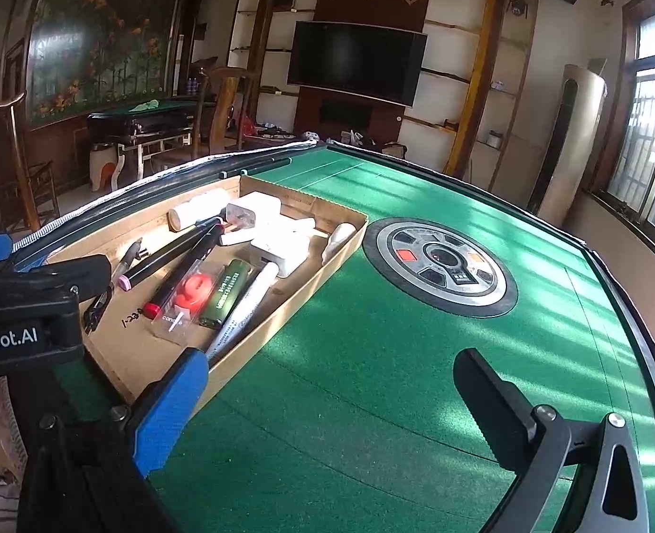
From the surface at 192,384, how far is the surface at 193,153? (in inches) approx. 59.6 in
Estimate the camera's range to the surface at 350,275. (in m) approx. 0.311 m
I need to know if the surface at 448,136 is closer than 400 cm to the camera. yes
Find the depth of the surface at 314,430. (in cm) approx. 16.5 cm
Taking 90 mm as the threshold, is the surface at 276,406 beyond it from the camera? yes
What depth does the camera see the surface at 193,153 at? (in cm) approx. 131.3 cm
